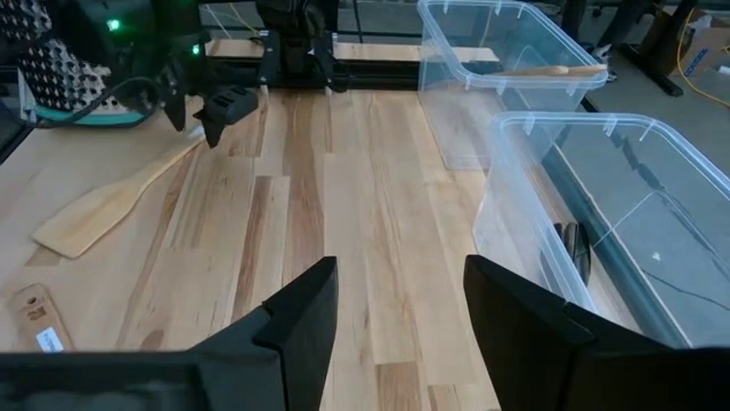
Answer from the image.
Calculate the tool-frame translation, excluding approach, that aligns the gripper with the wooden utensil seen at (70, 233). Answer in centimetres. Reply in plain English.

In the gripper's own frame, pointing the fingers straight at the wooden utensil seen at (70, 233) calls for a shift of 33.9cm left and 11.1cm down.

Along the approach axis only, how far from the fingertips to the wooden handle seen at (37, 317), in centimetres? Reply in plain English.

The approach-axis offset between the TCP and the wooden handle seen at (37, 317) is 17.8cm.

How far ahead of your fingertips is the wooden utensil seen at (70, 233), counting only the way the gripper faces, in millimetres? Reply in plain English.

The forward offset of the wooden utensil seen at (70, 233) from the gripper's fingertips along the approach axis is 264mm.

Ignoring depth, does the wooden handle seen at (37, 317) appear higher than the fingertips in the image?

No.

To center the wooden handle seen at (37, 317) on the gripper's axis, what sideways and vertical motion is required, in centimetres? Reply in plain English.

To center the wooden handle seen at (37, 317) on the tool axis, the gripper moves 31.4cm left and 15.5cm down.

